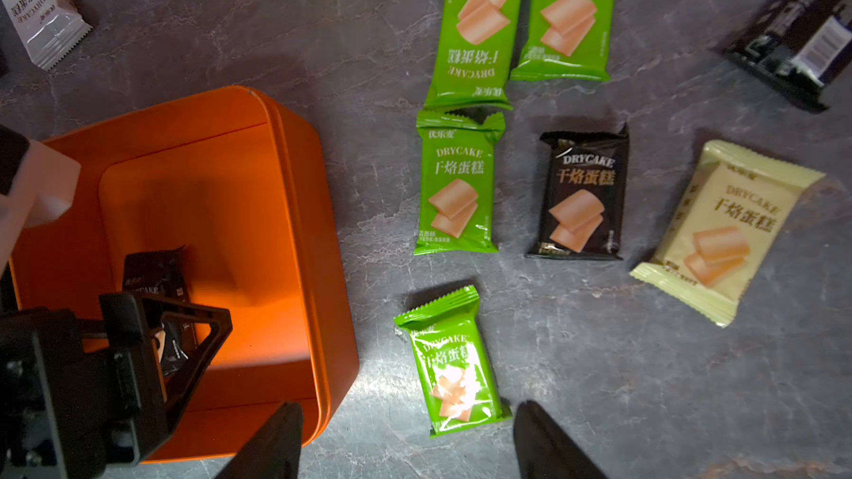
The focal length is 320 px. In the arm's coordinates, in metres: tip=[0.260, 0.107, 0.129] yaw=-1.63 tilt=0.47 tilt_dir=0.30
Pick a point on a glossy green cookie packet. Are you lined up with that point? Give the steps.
Glossy green cookie packet: at (451, 362)
Going straight down, the gripper lands at: (434, 323)
Gap right in the image ≈ 0.010 m
Gap up in the image ≈ -0.022 m
Image right, in the arm's axes = (cos(yaw), sin(yaw)) = (cos(-1.63), sin(-1.63)) = (-0.059, -0.998)
Image up, in the arm's axes = (-sin(yaw), cos(yaw)) = (0.998, -0.059)
Move = gap right · image right + gap up · image up = 0.010 · (-0.059, -0.998) + (-0.022) · (0.998, -0.059) = (-0.023, -0.009) m
Goal = tip + move = (0.260, 0.107) + (-0.023, -0.009) = (0.237, 0.098) m
Length of the move = √((-0.023)² + (-0.009)²) = 0.025 m
Lined up (within 0.02 m)? 0.025 ≥ 0.02, so no
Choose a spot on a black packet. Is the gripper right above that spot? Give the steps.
Black packet: at (581, 194)
Going straight down, the gripper lands at: (434, 323)
Gap right in the image ≈ 0.082 m
Gap up in the image ≈ 0.074 m
Image right, in the arm's axes = (cos(yaw), sin(yaw)) = (cos(-1.63), sin(-1.63)) = (-0.059, -0.998)
Image up, in the arm's axes = (-sin(yaw), cos(yaw)) = (0.998, -0.059)
Move = gap right · image right + gap up · image up = 0.082 · (-0.059, -0.998) + 0.074 · (0.998, -0.059) = (0.069, -0.086) m
Goal = tip + move = (0.260, 0.107) + (0.069, -0.086) = (0.329, 0.021) m
Length of the move = √(0.069² + (-0.086)²) = 0.110 m
Lined up (within 0.02 m)? 0.110 ≥ 0.02, so no
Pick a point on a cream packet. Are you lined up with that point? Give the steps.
Cream packet: at (728, 229)
Going straight down, the gripper lands at: (434, 323)
Gap right in the image ≈ 0.157 m
Gap up in the image ≈ 0.055 m
Image right, in the arm's axes = (cos(yaw), sin(yaw)) = (cos(-1.63), sin(-1.63)) = (-0.059, -0.998)
Image up, in the arm's axes = (-sin(yaw), cos(yaw)) = (0.998, -0.059)
Move = gap right · image right + gap up · image up = 0.157 · (-0.059, -0.998) + 0.055 · (0.998, -0.059) = (0.046, -0.160) m
Goal = tip + move = (0.260, 0.107) + (0.046, -0.160) = (0.306, -0.053) m
Length of the move = √(0.046² + (-0.160)²) = 0.166 m
Lined up (within 0.02 m)? 0.166 ≥ 0.02, so no
